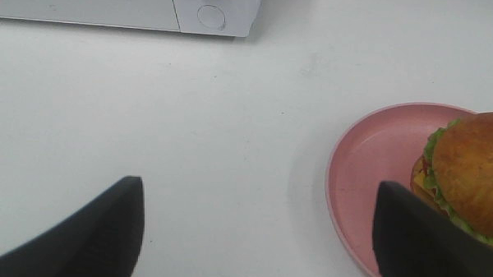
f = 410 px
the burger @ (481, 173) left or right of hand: right
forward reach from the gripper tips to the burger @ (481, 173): 14.6 centimetres
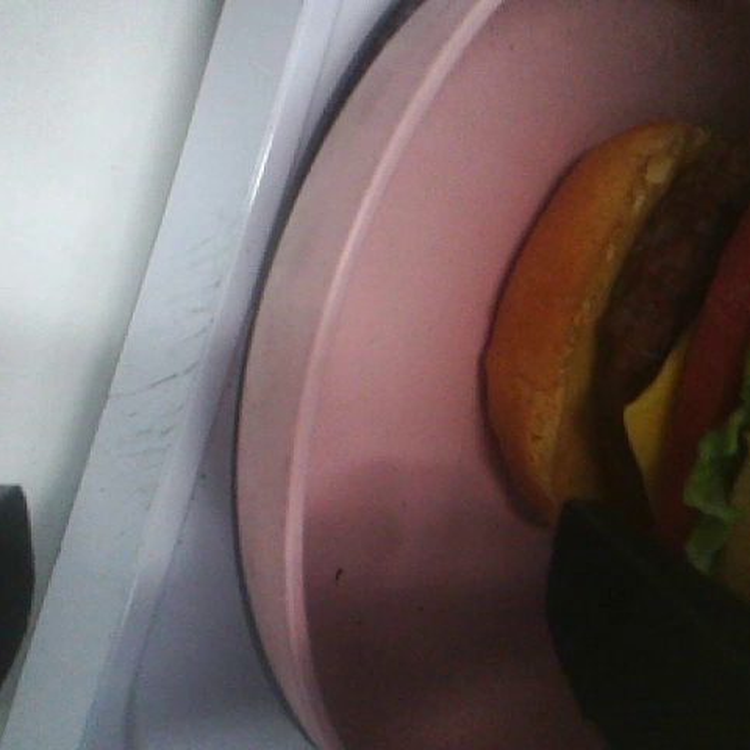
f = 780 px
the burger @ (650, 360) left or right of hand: right
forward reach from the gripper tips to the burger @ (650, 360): 5.9 centimetres
